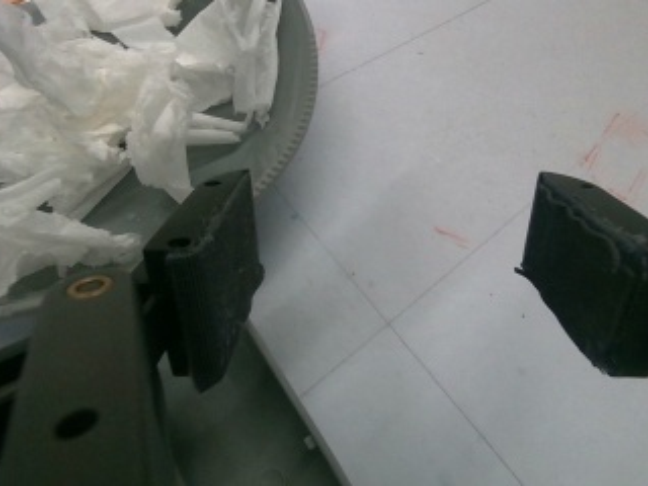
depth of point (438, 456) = 128mm
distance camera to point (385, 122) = 178mm
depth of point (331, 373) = 136mm
